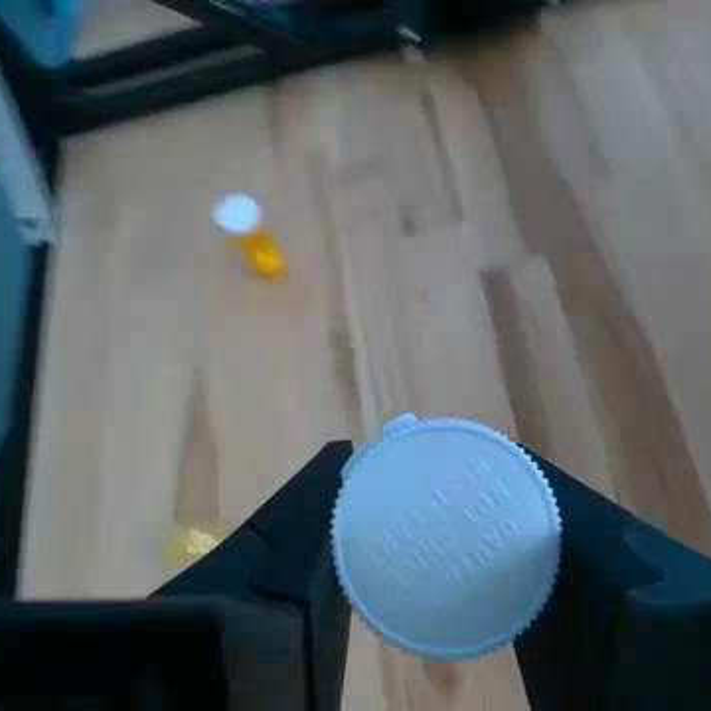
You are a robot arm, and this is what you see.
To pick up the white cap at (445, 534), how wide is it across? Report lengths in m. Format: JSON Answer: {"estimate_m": 0.026}
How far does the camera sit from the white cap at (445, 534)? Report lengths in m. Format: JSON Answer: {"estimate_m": 0.071}
